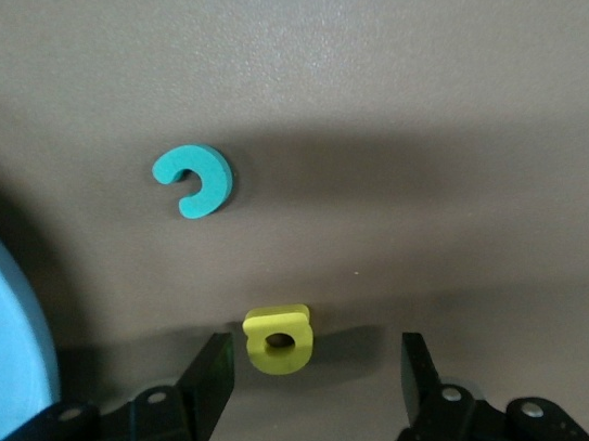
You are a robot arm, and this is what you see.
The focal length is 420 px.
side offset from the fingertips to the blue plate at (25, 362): 9.6cm left
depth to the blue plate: 14.0cm
